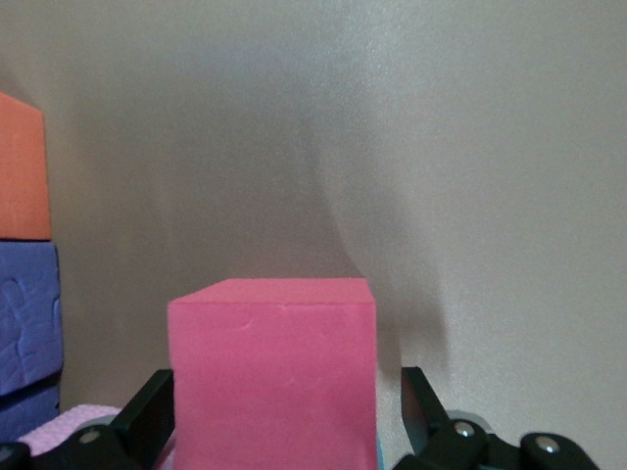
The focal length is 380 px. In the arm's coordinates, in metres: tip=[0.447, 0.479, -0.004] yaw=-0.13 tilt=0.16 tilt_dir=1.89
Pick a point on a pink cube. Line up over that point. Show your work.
Pink cube: pixel (272, 356)
Spot straight below the gripper: (290, 374)
Gap right in the image ≈ 0.003 m
Gap up in the image ≈ 0.024 m
Image right, in the arm's axes = (cos(yaw), sin(yaw)) = (cos(-0.13), sin(-0.13)) = (0.992, -0.130)
Image up, in the arm's axes = (-sin(yaw), cos(yaw)) = (0.130, 0.992)
Move = gap right × image right + gap up × image up = 0.003 × (0.992, -0.130) + 0.024 × (0.130, 0.992) = (0.006, 0.023) m
Goal = tip + move = (0.447, 0.479) + (0.006, 0.023) = (0.453, 0.502) m
Length of the move = √(0.006² + 0.023²) = 0.024 m
Lined up already (within 0.02 m)? 0.024 ≥ 0.02, so no
